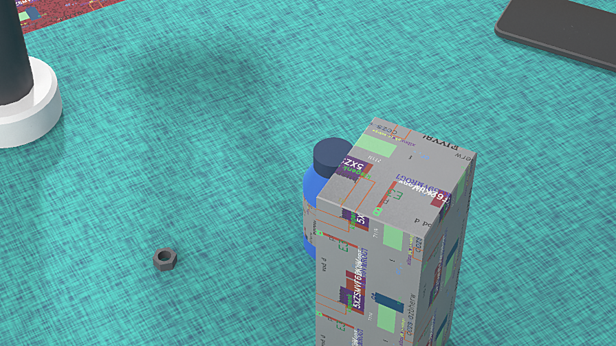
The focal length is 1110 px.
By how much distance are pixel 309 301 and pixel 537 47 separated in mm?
360

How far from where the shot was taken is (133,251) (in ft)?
2.813

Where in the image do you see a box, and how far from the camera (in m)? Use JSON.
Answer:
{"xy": [392, 239], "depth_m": 0.632}

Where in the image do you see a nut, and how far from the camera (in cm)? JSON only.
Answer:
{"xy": [164, 255], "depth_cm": 85.0}

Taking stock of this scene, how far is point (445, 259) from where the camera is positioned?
2.263 feet

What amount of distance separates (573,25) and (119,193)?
1.481ft

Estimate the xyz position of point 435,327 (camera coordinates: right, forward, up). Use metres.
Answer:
(0.085, 0.739, -0.103)

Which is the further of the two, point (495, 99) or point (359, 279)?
point (495, 99)

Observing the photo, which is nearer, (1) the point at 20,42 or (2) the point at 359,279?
(2) the point at 359,279

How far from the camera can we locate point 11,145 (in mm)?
931

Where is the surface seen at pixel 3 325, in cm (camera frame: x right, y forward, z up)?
(-22.2, 80.9, -11.1)

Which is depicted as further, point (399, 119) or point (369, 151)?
point (399, 119)

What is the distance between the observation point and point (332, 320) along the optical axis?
717 millimetres

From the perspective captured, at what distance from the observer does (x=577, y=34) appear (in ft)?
3.374

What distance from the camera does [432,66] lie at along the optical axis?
101.0 centimetres

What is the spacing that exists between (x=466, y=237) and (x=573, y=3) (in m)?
0.318

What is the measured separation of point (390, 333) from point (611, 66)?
426mm

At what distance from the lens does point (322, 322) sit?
0.724 m

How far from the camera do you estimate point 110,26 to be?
41.41 inches
